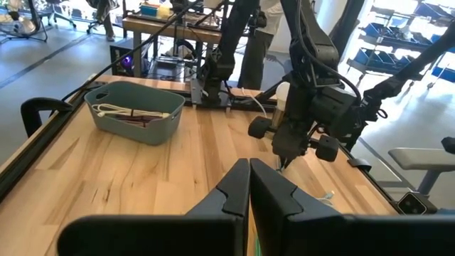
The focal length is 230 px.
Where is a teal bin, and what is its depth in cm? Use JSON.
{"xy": [125, 94], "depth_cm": 60.8}
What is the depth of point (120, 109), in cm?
55.6
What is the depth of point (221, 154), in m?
0.546
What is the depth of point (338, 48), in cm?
68.7
